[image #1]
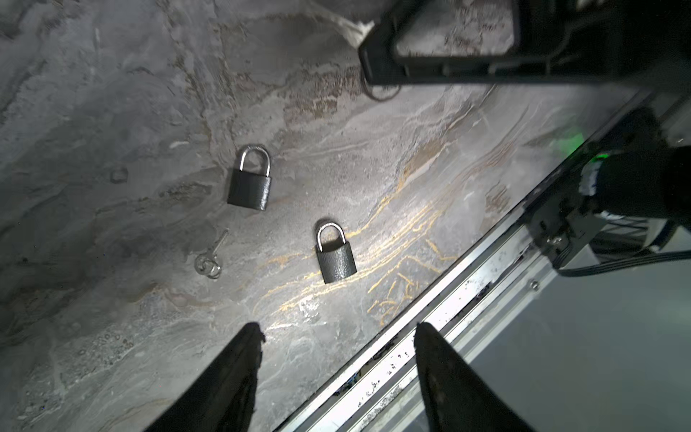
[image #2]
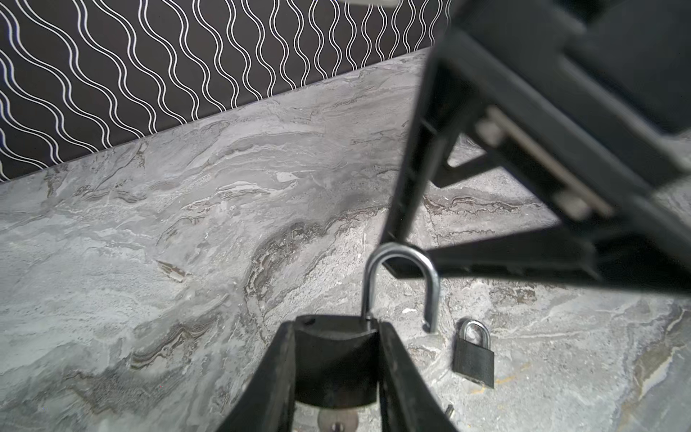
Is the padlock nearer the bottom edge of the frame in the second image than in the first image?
Yes
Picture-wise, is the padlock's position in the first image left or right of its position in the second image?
Left
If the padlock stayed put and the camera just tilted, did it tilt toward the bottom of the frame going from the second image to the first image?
Yes
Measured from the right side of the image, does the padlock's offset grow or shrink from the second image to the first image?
Grow
